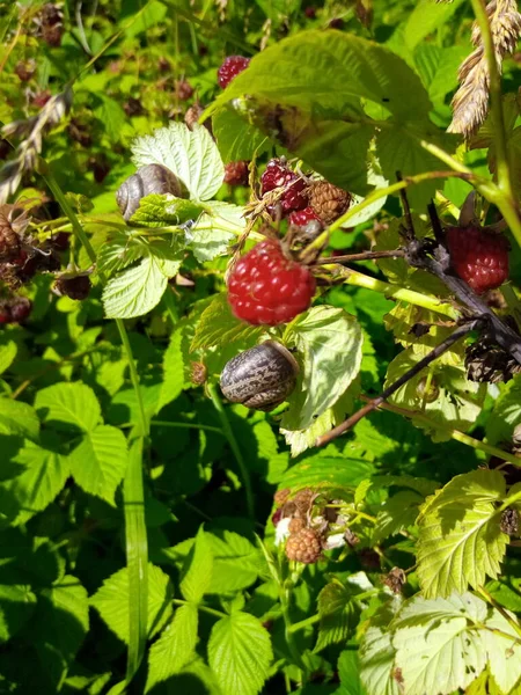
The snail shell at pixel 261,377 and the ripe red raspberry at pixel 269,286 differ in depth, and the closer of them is the ripe red raspberry.
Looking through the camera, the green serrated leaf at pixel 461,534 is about 0.243 metres away.
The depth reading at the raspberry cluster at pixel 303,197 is 0.221 metres.
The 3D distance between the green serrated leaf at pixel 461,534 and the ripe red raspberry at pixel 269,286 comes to 0.109 metres.
